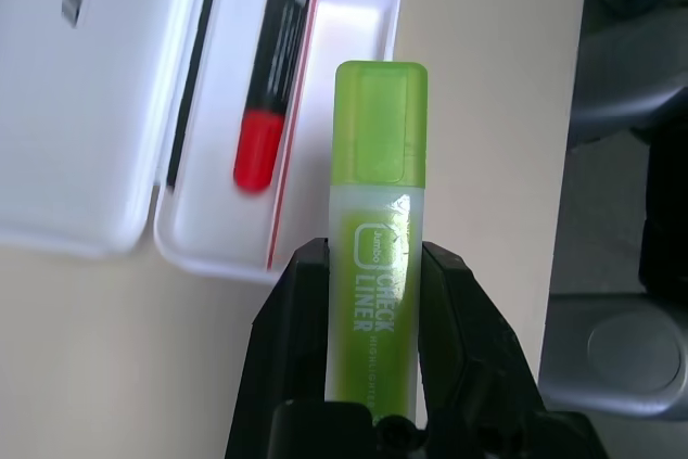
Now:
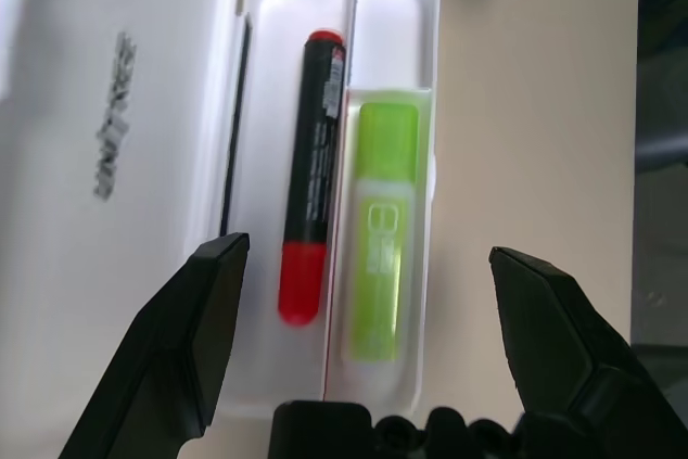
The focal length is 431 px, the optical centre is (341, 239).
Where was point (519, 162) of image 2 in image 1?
[469, 70]
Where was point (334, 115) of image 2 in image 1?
[302, 2]
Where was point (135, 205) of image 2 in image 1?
[101, 42]
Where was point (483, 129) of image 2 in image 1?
[440, 37]
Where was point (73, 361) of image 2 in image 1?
[28, 163]
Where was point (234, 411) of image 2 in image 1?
[183, 269]
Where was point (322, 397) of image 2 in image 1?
[268, 261]
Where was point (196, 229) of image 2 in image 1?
[160, 92]
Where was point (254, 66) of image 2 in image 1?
out of view
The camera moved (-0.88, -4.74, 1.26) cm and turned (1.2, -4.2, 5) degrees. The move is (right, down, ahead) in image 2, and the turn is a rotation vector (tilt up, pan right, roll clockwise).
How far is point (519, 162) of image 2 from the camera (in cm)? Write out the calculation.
In image 1: (469, 70)
Lens distortion: small
Corrected for the turn = (469, 70) rotated by (-1.2, 4.2, -5) degrees = (488, 64)
Disparity in y = 64 - 162 = -98 px
Pixels from centre = 64 - 239 = -175 px
Depth = (focal length * move down - pixels from centre * move ahead) / disparity = (431 * (-4.74) - (-175) * 1.26) / (-98) = (-2042.94 - (-220.5)) / (-98) = -1822.44 / (-98) = 18.6 cm
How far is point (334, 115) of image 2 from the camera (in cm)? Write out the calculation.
In image 1: (302, 2)
Lens distortion: small
Corrected for the turn = (302, 2) rotated by (-1.2, 4.2, -5) degrees = (314, 18)
Disparity in y = 18 - 115 = -97 px
Pixels from centre = 18 - 239 = -221 px
Depth = (focal length * move down - pixels from centre * move ahead) / disparity = (431 * (-4.74) - (-221) * 1.26) / (-97) = (-2042.94 - (-278.46)) / (-97) = -1764.48 / (-97) = 18.2 cm
